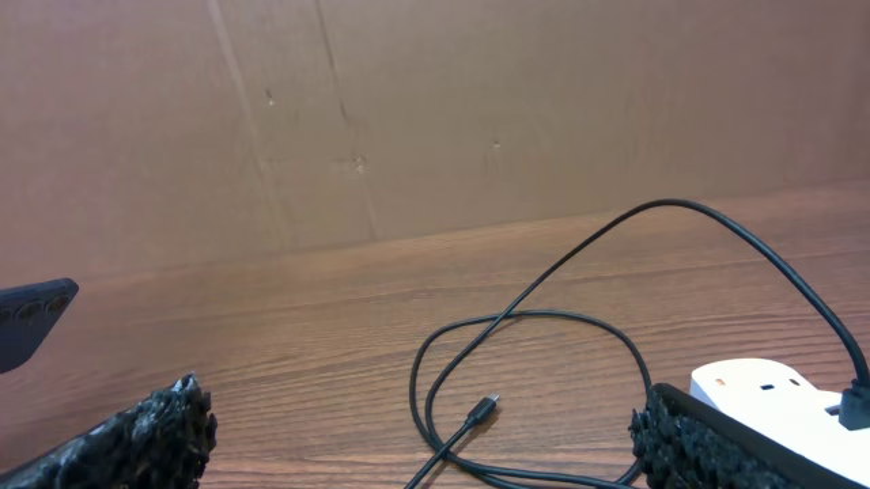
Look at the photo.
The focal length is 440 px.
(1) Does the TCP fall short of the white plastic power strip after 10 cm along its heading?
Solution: yes
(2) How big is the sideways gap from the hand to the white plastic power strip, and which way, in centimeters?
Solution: 20.2 cm right
